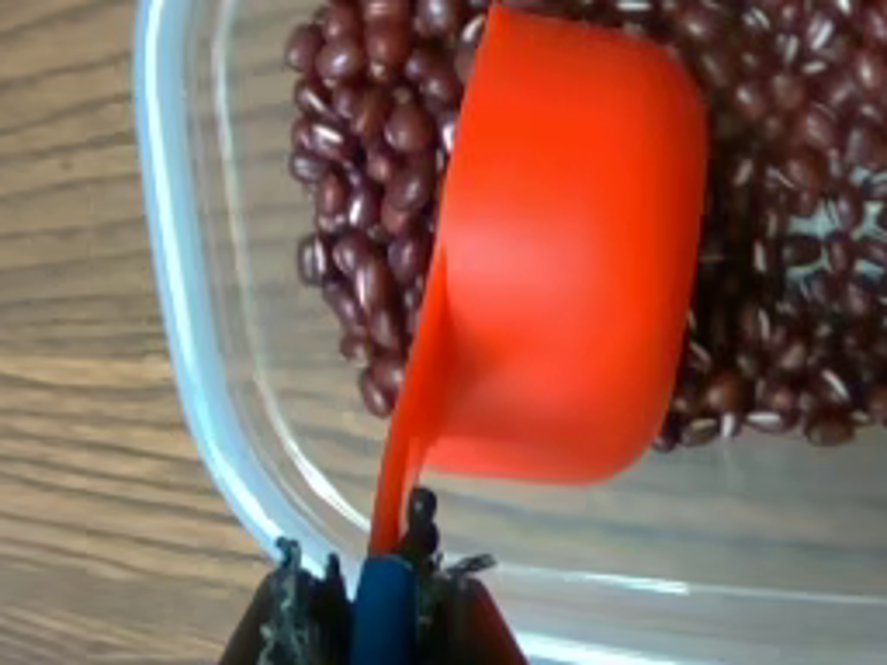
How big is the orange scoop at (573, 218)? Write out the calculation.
True span ≈ 5.8 cm
Opposite edges: (516, 477), (614, 34)
Span in pixels = √((614 - 516)² + (477 - 34)²) = 454 px
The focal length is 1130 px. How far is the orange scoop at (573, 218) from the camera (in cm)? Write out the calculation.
Distance = focal length · true span / span in pixels = 1130 · 5.8 / 454 = 14.4 cm
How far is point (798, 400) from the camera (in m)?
0.17
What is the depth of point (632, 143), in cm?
13.7
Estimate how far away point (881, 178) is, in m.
0.16
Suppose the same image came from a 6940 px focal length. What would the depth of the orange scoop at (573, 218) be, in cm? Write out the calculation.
Distance = focal length · true span / span in pixels = 6940 · 5.8 / 454 = 88.7 cm
